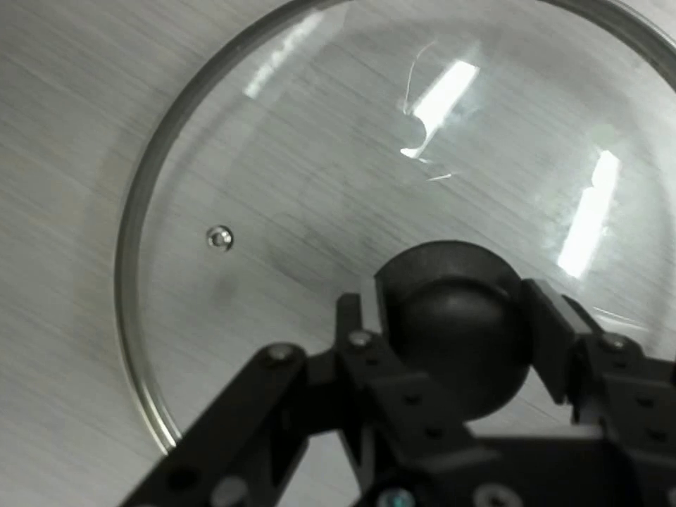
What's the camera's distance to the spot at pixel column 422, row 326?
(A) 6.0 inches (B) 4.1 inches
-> (A) 6.0 inches
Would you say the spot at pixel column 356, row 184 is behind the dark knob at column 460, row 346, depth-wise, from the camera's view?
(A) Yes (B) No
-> (A) Yes
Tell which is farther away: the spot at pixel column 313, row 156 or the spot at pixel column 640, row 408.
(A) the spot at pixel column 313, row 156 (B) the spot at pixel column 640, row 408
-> (A) the spot at pixel column 313, row 156
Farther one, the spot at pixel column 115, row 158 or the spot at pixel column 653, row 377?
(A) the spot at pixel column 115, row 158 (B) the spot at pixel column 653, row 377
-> (A) the spot at pixel column 115, row 158
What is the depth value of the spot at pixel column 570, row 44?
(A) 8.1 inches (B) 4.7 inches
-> (A) 8.1 inches
